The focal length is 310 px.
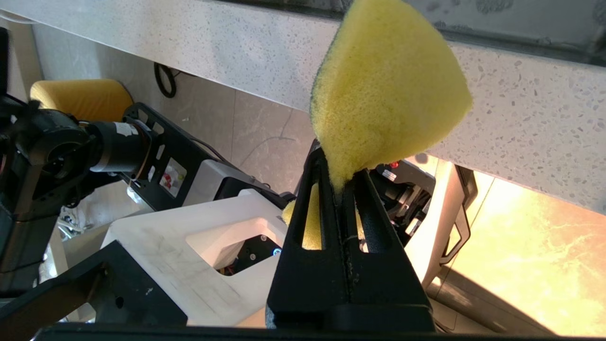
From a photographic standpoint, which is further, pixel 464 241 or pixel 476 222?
pixel 476 222

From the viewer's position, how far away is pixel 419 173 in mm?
947

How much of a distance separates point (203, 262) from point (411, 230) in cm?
91.3

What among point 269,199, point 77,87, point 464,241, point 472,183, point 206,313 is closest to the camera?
point 206,313

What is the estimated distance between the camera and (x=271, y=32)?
1.158 feet

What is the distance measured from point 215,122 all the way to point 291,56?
148.8cm

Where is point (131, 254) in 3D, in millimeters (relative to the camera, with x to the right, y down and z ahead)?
(-135, 64, 237)

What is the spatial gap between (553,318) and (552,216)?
1.227ft

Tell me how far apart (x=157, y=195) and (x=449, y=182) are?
76.7cm

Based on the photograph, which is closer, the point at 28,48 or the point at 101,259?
the point at 101,259

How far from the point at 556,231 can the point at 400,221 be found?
1.628 ft

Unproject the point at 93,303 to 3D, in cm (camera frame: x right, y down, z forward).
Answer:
(-16.3, 10.1, 23.4)

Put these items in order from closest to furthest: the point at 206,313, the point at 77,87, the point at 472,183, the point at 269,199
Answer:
the point at 206,313 < the point at 269,199 < the point at 472,183 < the point at 77,87

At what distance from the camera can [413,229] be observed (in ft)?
3.421

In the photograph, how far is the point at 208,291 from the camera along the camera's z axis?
0.779ft

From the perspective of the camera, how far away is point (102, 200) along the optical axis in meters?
2.899

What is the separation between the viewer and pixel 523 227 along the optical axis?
1042 millimetres

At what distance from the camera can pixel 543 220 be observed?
3.318ft

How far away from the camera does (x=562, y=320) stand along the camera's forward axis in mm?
1045

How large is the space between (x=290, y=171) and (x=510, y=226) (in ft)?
3.085

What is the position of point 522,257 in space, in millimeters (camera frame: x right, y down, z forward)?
(768, 298, 1062)

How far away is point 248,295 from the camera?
25.5 centimetres

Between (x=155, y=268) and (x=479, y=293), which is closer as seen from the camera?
(x=155, y=268)
